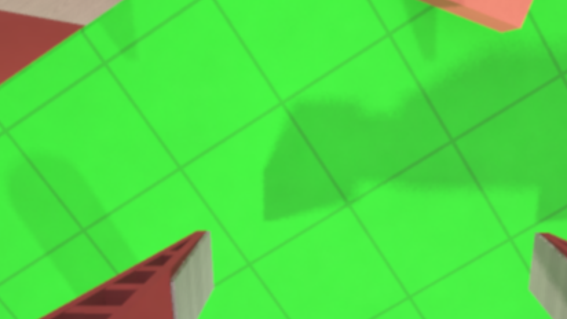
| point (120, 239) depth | 6 inches |
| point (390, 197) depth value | 6 inches |
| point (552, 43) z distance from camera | 5 inches |
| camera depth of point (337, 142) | 6 inches |
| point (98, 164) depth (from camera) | 6 inches |
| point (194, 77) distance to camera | 6 inches |
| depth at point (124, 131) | 6 inches |
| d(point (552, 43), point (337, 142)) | 3 inches |
